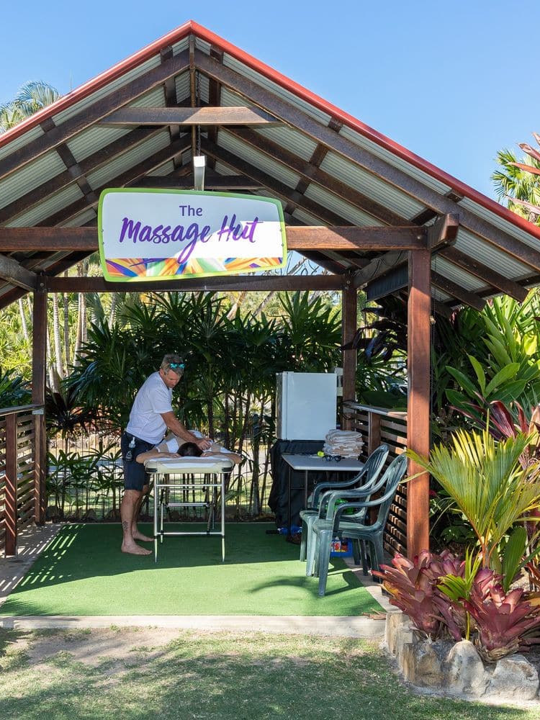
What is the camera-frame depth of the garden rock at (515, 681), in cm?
378.1
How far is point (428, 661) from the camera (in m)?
3.875
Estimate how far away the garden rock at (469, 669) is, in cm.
381.8
